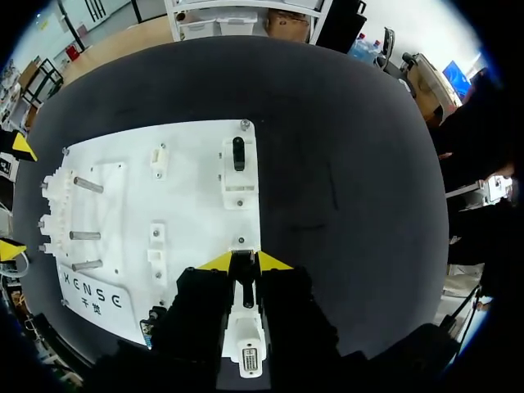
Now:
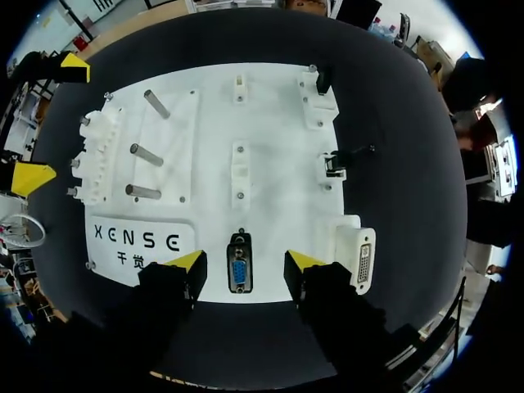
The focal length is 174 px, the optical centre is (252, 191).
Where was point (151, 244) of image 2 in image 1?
[102, 298]
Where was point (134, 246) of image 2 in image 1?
[92, 297]
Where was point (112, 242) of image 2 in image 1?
[77, 289]
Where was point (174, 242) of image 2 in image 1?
[117, 301]
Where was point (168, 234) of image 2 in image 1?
[112, 294]
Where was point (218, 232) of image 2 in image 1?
[146, 299]
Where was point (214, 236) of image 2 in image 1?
[144, 302]
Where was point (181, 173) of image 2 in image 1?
[114, 248]
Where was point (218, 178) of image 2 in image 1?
[141, 256]
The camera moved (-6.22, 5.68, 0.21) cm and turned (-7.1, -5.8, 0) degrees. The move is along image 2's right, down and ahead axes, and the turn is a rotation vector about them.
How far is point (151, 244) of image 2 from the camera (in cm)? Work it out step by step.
Same point in image 1: (102, 298)
Lens distortion: too large to triangulate
Estimated depth: about 13.8 cm
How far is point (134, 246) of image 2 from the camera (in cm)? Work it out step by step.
Same point in image 1: (92, 297)
Lens distortion: too large to triangulate
Estimated depth: about 13.7 cm
